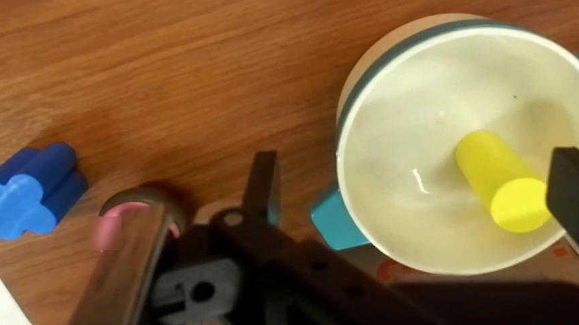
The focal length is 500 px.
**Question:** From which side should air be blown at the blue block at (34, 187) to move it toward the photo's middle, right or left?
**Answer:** left

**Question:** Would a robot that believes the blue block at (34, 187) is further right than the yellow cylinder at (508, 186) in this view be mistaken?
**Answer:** yes

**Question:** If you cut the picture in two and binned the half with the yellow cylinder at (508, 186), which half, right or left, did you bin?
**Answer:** right

